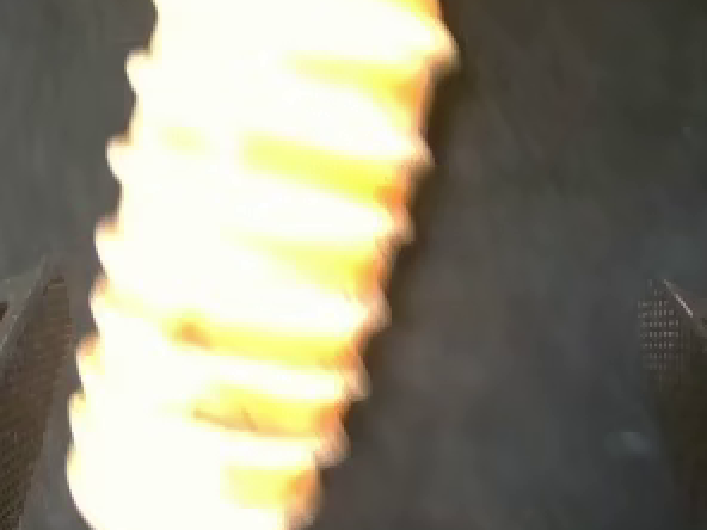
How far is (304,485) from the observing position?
0.171m

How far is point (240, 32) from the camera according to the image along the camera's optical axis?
151 mm

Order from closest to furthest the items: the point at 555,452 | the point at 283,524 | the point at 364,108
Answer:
the point at 364,108
the point at 283,524
the point at 555,452

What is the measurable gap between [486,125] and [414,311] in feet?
0.149

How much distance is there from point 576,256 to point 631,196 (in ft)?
0.058

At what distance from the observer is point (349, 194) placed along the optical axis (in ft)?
0.505

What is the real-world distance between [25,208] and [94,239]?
18 mm

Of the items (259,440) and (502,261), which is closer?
(259,440)

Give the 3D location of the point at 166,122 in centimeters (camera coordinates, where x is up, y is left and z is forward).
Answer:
(2.9, 3.9, 15.9)

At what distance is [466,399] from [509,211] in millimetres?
47

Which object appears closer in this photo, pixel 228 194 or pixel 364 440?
pixel 228 194

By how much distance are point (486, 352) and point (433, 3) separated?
0.262 ft

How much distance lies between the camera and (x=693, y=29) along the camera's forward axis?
176 millimetres

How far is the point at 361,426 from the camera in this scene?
194mm

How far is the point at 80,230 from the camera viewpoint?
185 mm

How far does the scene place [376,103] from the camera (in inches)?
6.00

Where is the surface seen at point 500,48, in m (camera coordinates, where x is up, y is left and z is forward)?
(0.047, -0.032, 0.177)

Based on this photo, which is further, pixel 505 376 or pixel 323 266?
pixel 505 376

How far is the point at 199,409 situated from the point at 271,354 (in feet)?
0.064

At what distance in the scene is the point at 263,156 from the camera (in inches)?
6.01

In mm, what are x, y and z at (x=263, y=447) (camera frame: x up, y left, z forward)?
(-38, 19, 160)

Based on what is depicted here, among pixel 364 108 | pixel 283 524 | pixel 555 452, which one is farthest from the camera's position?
pixel 555 452

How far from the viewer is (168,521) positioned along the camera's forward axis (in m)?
0.164
